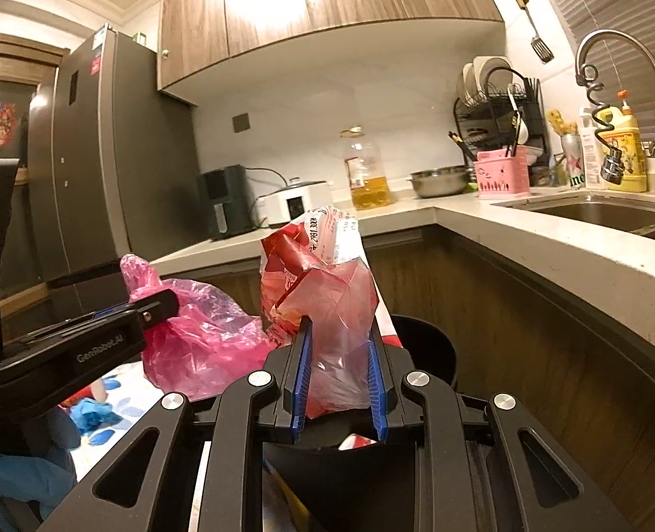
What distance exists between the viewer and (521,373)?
370 millimetres

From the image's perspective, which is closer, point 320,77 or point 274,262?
point 274,262

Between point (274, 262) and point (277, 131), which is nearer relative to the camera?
point (274, 262)

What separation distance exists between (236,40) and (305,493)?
52.01 inches

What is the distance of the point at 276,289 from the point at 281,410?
61 millimetres

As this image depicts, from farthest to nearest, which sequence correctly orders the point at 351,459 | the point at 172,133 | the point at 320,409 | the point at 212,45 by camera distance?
the point at 172,133 > the point at 212,45 > the point at 351,459 > the point at 320,409

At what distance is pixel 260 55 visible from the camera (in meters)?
0.913

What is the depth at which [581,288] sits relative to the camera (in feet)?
0.602

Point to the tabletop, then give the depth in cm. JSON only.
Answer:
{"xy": [553, 256], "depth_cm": 22.6}

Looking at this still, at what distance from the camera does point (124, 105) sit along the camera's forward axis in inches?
29.85

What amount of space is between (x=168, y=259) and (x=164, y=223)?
0.780 feet

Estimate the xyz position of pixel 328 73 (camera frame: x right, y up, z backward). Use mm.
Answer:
(-2, 925, -1168)

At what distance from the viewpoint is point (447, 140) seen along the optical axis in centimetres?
118.8

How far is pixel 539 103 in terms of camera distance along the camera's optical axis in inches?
28.89

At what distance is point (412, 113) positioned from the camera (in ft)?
3.859

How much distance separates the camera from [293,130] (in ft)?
4.122

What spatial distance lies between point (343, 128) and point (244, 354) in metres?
1.283

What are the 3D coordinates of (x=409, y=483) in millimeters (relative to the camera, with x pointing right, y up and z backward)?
(69, -192, -192)
